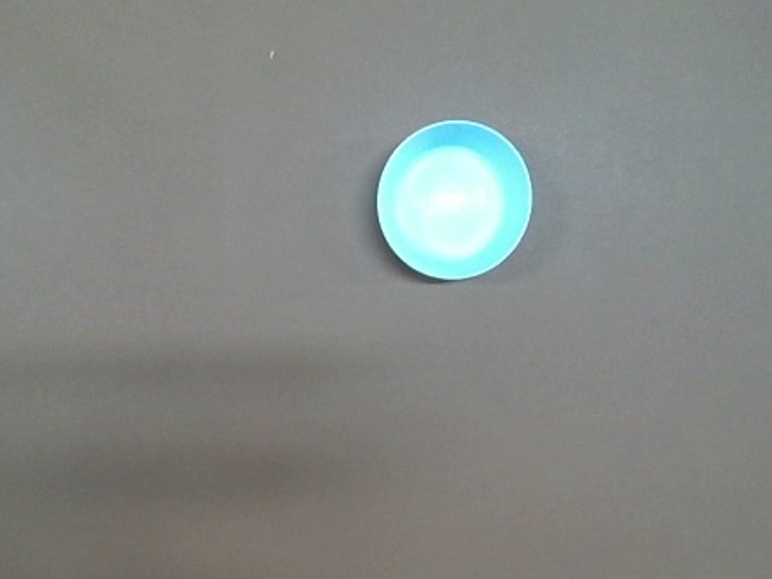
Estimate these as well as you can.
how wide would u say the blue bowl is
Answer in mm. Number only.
123
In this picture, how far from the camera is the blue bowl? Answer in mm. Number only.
564
